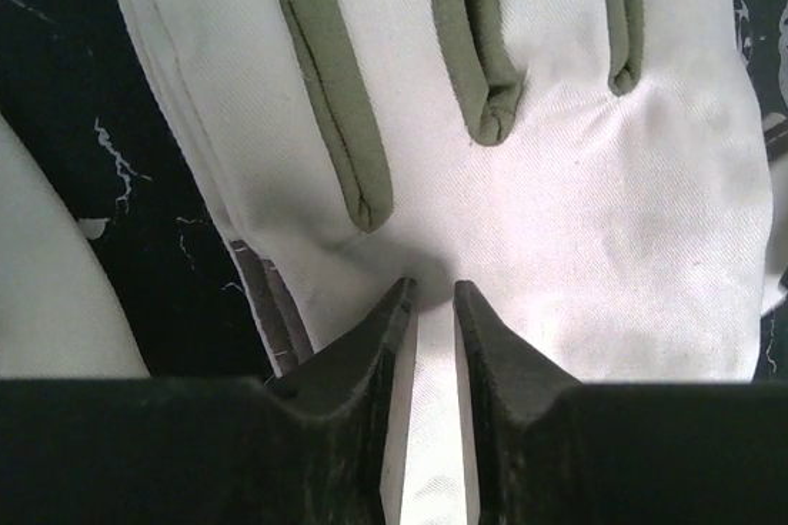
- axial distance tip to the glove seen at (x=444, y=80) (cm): 3
